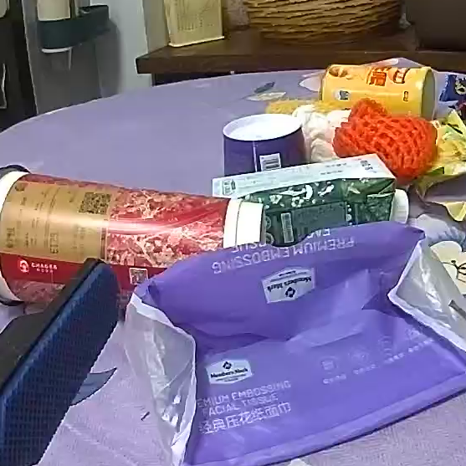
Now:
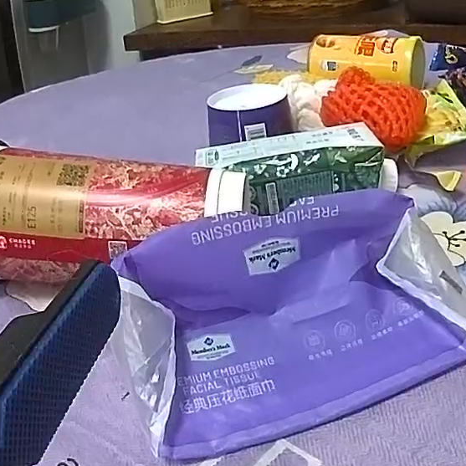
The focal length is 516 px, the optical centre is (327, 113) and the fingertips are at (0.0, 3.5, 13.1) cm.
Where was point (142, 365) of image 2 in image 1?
[164, 387]
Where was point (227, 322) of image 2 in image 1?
[245, 347]
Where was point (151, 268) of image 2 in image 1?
[173, 296]
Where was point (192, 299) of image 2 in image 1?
[212, 326]
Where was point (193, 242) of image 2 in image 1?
[214, 271]
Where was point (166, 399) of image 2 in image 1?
[187, 420]
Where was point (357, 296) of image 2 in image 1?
[370, 323]
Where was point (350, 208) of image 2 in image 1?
[364, 240]
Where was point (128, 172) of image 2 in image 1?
[149, 202]
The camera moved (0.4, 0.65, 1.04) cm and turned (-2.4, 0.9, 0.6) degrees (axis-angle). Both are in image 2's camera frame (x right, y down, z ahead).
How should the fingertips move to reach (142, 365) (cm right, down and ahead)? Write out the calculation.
In image 1: (164, 387)
Lens distortion: too large to triangulate
Depth: about 17.8 cm
Right of the camera: about -7.4 cm
Down from the camera: about 10.0 cm
Offset = (right, down, depth) - fingertips = (-7.4, 10.0, 17.8) - (0.0, 3.5, 13.1) = (-7.4, 6.5, 4.7) cm
Between the fingers? no
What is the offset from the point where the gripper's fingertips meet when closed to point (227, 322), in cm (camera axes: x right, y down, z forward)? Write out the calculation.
In image 1: (245, 347)
Lens distortion: noticeable, but triangulation still works here
Without the rotation = (245, 347) rotated by (2.4, -0.9, -0.6) degrees = (241, 323)
Parallax in x = 241 - 227 = 14 px
Pixels from centre = 241 - 327 = -86 px
Depth = (focal length * move right - pixels from centre * move ahead) / parallax = (516 * 0.4 - (-86) * 1.04) / 14 = (206.4 - (-89.44)) / 14 = 295.84 / 14 = 21.1 cm
Right of the camera: about -4.4 cm
Down from the camera: about 9.2 cm
Offset = (right, down, depth) - fingertips = (-4.4, 9.2, 21.1) - (0.0, 3.5, 13.1) = (-4.4, 5.7, 8.0) cm
Between the fingers? no
